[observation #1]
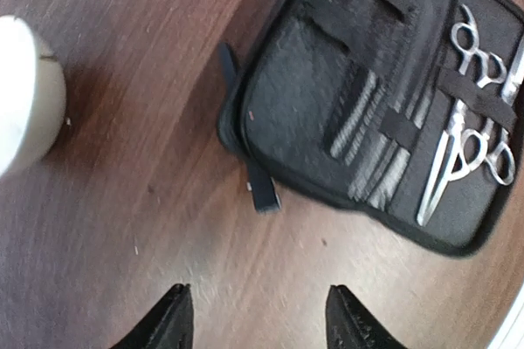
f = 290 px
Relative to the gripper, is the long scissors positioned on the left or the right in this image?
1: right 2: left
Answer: 1
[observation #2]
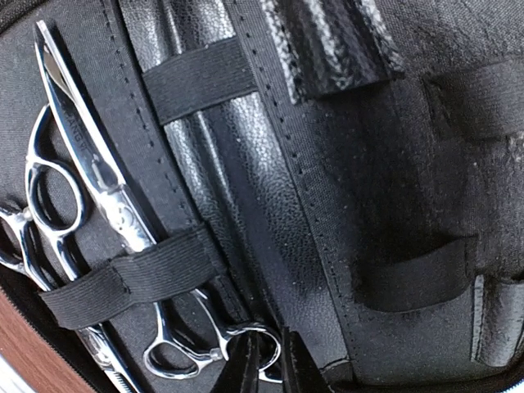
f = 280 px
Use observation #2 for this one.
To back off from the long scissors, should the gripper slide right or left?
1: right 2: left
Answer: 1
